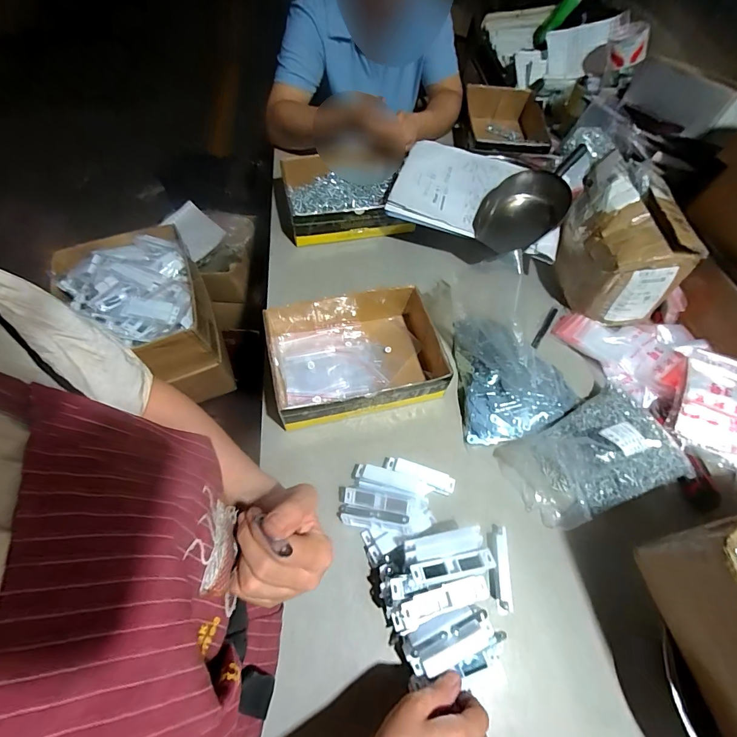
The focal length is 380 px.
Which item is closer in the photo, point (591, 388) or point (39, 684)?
point (39, 684)

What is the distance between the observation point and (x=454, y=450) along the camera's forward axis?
0.56 meters

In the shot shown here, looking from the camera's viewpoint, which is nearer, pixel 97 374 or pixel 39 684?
pixel 39 684

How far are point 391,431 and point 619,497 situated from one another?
31.6 centimetres

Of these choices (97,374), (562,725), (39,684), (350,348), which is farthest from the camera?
(350,348)

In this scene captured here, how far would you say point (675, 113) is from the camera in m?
0.73

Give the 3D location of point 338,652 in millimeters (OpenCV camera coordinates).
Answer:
(-35, 330, 442)

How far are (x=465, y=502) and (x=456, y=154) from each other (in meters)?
0.66

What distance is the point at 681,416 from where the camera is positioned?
56.0 cm

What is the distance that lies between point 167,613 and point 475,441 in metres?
0.44

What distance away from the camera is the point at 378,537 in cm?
47.6

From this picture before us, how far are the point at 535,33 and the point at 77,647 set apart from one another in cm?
172.1

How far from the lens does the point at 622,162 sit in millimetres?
599

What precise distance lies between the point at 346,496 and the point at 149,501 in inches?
11.67

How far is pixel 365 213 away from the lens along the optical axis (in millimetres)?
700

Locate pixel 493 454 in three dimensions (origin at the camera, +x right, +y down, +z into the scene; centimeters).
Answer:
(18.3, 12.5, 55.6)

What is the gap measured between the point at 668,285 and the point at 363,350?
0.49 metres

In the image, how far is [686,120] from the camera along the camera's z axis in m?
0.72

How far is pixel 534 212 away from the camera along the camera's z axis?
701mm

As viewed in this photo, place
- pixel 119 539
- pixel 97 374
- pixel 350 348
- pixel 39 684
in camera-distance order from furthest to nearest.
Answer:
1. pixel 350 348
2. pixel 97 374
3. pixel 119 539
4. pixel 39 684

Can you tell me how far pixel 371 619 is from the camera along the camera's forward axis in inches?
18.12

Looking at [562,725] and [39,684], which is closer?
[39,684]

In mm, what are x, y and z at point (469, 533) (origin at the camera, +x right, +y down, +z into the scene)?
(119, 194, 447)
